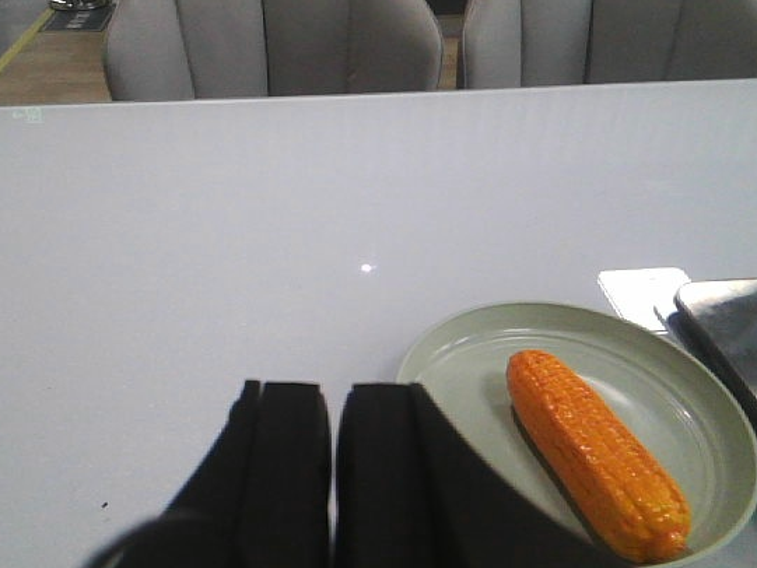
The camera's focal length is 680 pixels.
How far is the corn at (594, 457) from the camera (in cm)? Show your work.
Physical size: about 13.0 cm
Opposite edges: (511, 358), (675, 555)
Size in pixels = sqrt((675 - 511)^2 + (555 - 358)^2) = 256 px
Depth = focal length * physical size / size in pixels = 680 * 13.0 / 256 = 34.5 cm
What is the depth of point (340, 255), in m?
0.582
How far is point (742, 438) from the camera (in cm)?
37.9
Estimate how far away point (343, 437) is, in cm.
10.0
